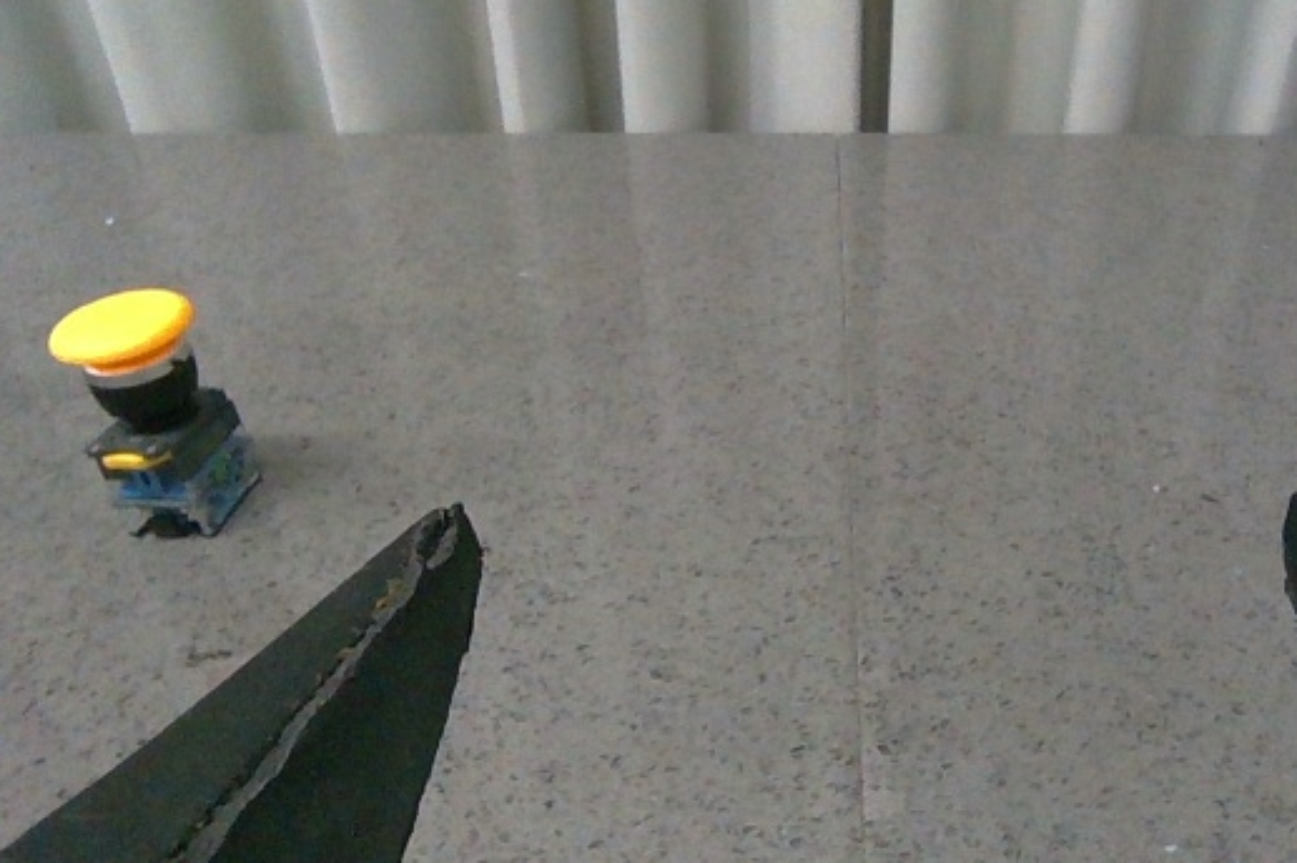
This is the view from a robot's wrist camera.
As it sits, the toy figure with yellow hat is 77 mm tall.
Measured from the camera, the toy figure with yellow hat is 311 mm away.
